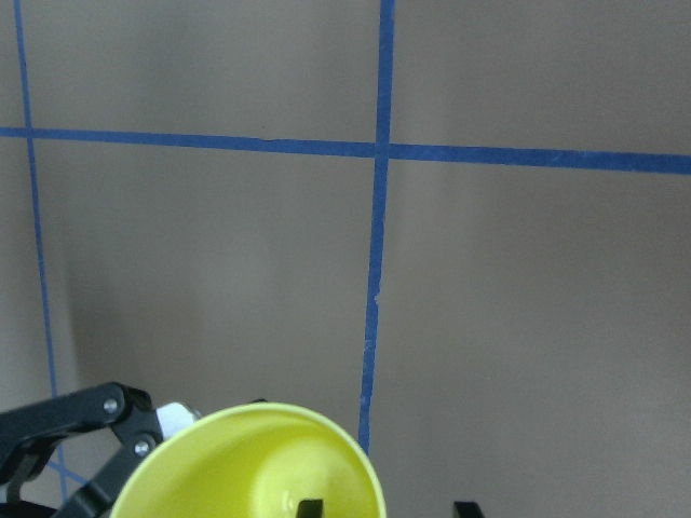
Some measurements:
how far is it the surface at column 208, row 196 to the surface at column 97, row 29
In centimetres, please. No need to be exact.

19 cm

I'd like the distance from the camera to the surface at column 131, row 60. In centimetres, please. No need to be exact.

43 cm

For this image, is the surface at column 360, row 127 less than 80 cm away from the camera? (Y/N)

Y

